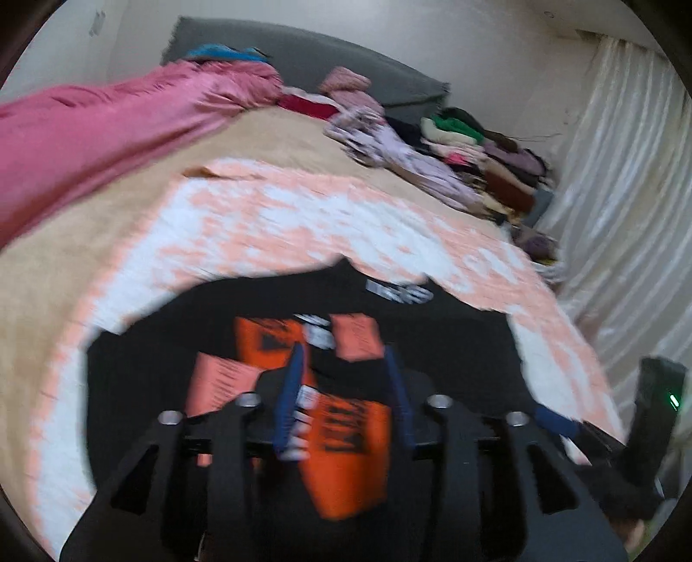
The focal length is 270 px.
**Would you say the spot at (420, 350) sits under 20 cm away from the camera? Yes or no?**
no

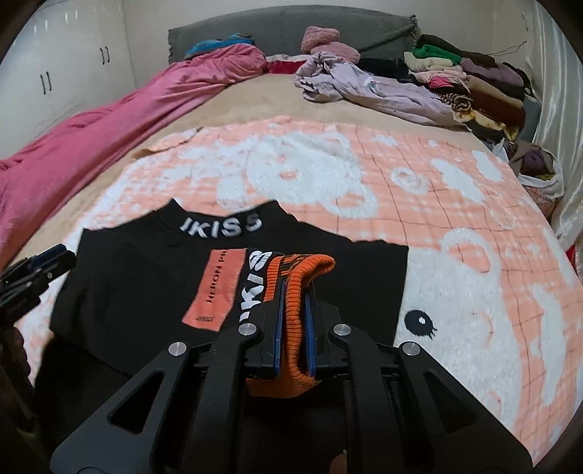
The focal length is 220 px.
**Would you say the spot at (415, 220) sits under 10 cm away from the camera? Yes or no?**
no

